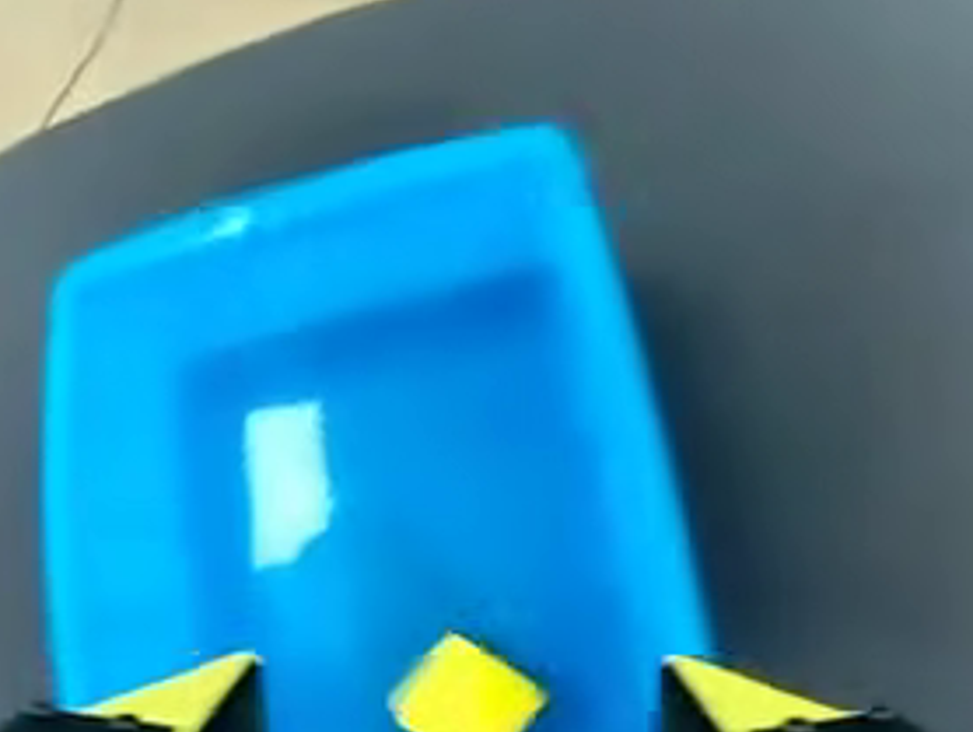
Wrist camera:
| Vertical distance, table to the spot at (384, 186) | 6.9 cm |
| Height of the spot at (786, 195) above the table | 0.0 cm |
